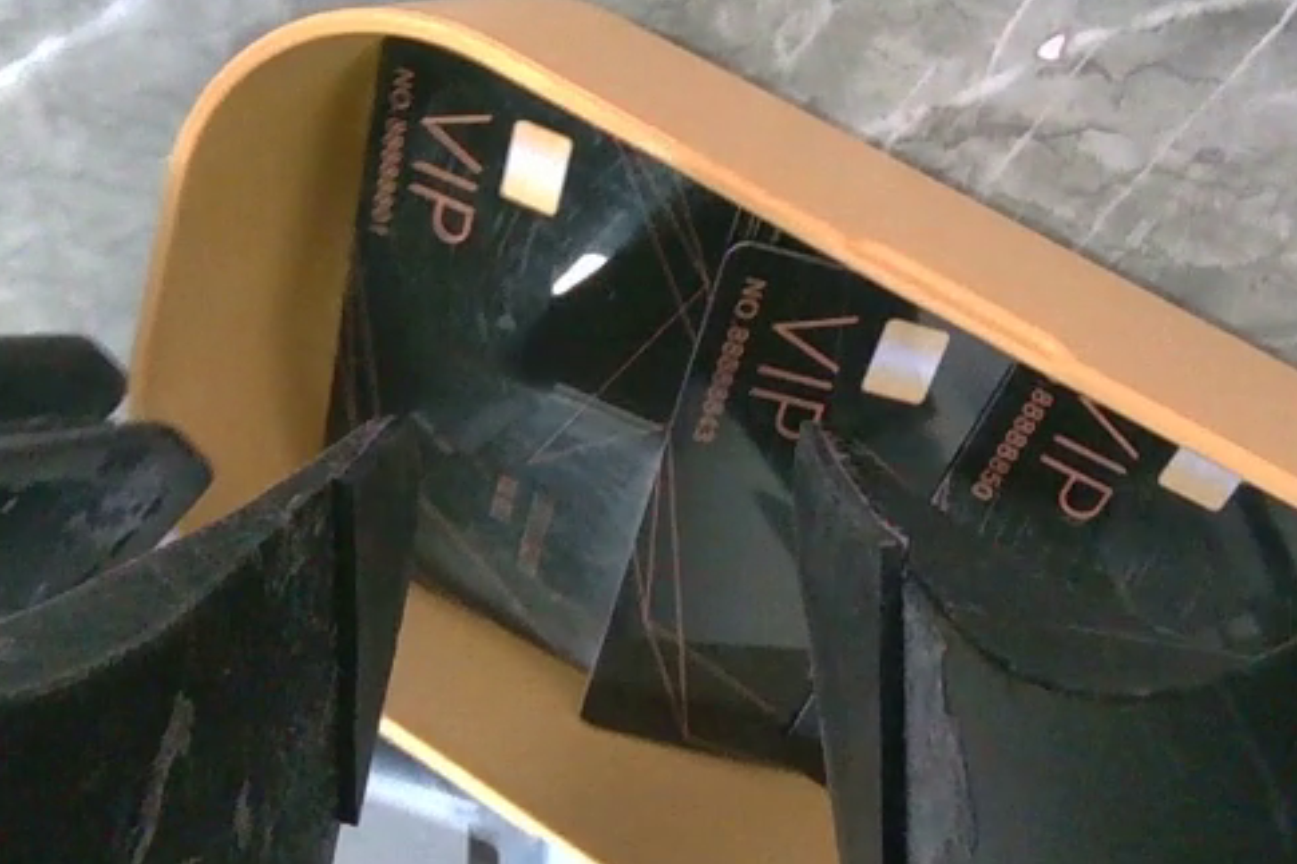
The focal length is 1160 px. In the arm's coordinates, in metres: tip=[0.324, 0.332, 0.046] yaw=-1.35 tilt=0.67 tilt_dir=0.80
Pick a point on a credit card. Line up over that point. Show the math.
Credit card: at (546, 244)
Spot straight below the gripper: (638, 421)
Gap right in the image ~ -0.013 m
Gap up in the image ~ 0.024 m
Image right, in the arm's axes = (cos(yaw), sin(yaw)) = (cos(-1.35), sin(-1.35)) = (0.219, -0.976)
Image up, in the arm's axes = (-sin(yaw), cos(yaw)) = (0.976, 0.219)
Move = gap right * image right + gap up * image up = -0.013 * (0.219, -0.976) + 0.024 * (0.976, 0.219) = (0.021, 0.018) m
Goal = tip + move = (0.324, 0.332) + (0.021, 0.018) = (0.345, 0.350) m
Distance to move = sqrt(0.021**2 + 0.018**2) = 0.028 m
Already lined up (within 0.02 m)? 0.028 >= 0.02, so no
